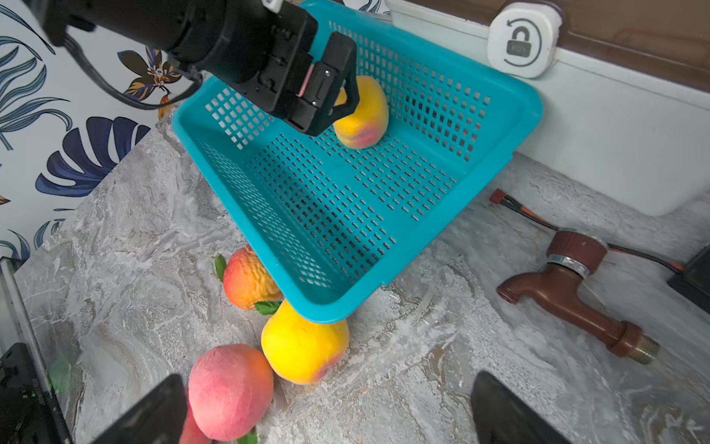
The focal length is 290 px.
the spot at pixel x=666, y=268 depth from viewpoint (cm): 27.7
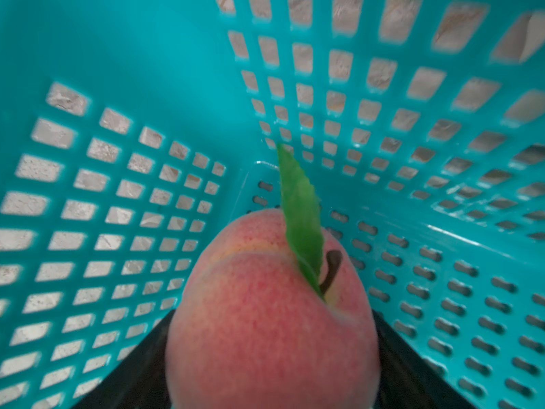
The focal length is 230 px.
the spot at pixel x=190, y=249 depth from viewpoint (cm): 13.0
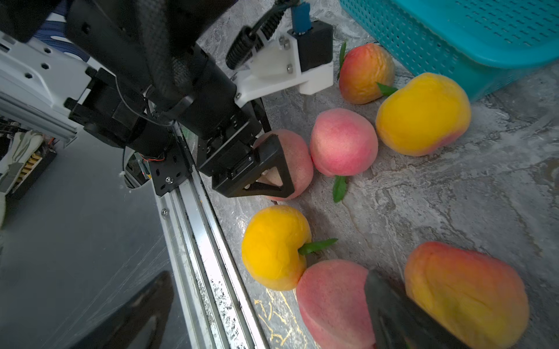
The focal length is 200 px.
the spot at pixel x=404, y=196 depth from viewpoint (cm): 22.7
